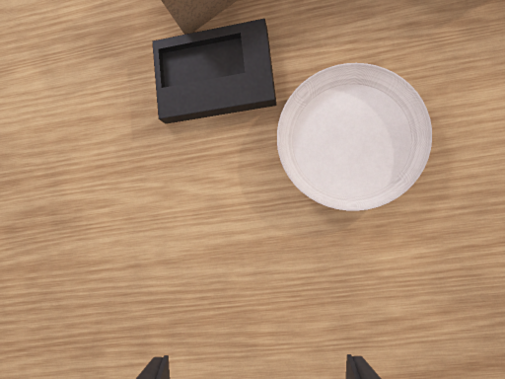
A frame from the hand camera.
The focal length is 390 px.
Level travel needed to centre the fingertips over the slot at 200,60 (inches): 8.1in
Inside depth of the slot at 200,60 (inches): 0.3in
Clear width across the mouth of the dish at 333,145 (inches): 4.4in
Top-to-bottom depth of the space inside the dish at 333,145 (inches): 0.6in
